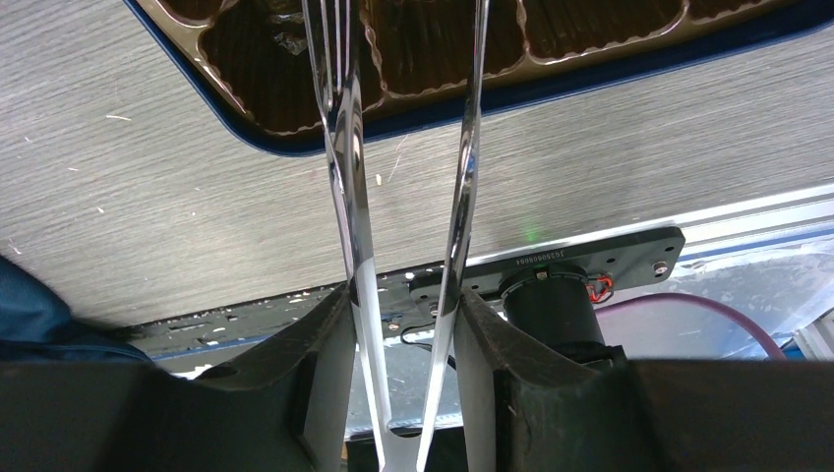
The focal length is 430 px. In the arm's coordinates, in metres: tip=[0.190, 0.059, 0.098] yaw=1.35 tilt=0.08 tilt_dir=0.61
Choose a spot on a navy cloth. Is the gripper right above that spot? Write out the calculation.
Navy cloth: at (41, 334)
Going straight down, the gripper lands at: (393, 124)
Offset right in the picture ~ -0.267 m
Offset up in the picture ~ -0.160 m
Picture right, in the arm's axes = (cos(yaw), sin(yaw)) = (cos(1.35), sin(1.35)) = (0.219, 0.976)
Picture up, in the arm's axes = (-sin(yaw), cos(yaw)) = (-0.976, 0.219)
Move = offset right * picture right + offset up * picture up = -0.267 * (0.219, 0.976) + (-0.160) * (-0.976, 0.219) = (0.098, -0.296) m
Goal = tip + move = (0.190, 0.059) + (0.098, -0.296) = (0.288, -0.237) m
Distance to move = sqrt(0.098**2 + (-0.296)**2) = 0.312 m
Lined up (within 0.02 m)? 0.312 >= 0.02, so no
